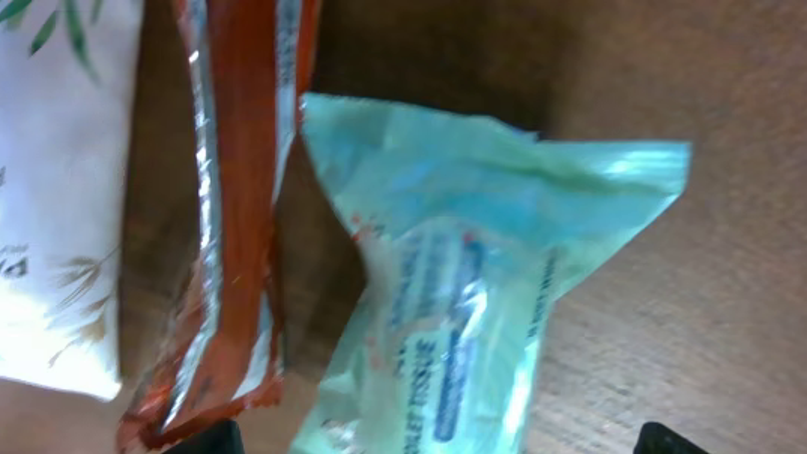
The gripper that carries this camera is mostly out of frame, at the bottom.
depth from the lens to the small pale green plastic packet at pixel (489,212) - 10.4cm
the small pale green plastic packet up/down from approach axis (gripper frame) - 3.9cm up
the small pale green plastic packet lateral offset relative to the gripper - 1.1cm right
